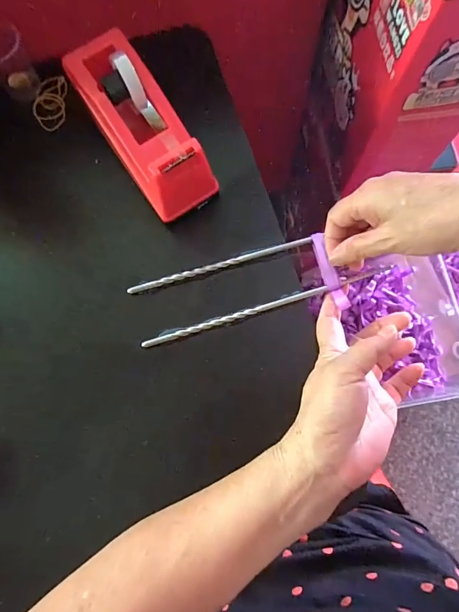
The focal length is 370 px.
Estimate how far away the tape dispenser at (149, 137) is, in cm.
31.8
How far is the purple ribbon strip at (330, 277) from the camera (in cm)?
31.8
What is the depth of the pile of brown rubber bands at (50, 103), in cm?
38.0
